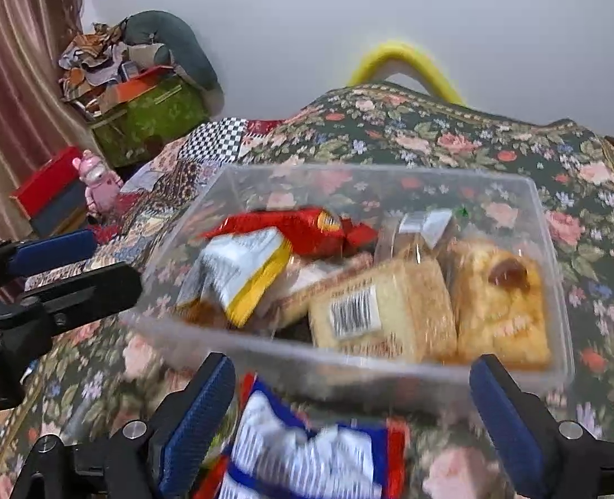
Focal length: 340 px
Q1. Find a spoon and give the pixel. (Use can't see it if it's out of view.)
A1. can't see it

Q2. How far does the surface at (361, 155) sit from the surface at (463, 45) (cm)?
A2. about 103.2 centimetres

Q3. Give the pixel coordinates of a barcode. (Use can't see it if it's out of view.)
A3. (353, 312)

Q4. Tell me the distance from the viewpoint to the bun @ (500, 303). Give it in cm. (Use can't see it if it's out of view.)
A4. about 15.4 centimetres

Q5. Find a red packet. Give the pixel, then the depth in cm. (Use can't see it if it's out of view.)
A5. (293, 228), 23.0 centimetres

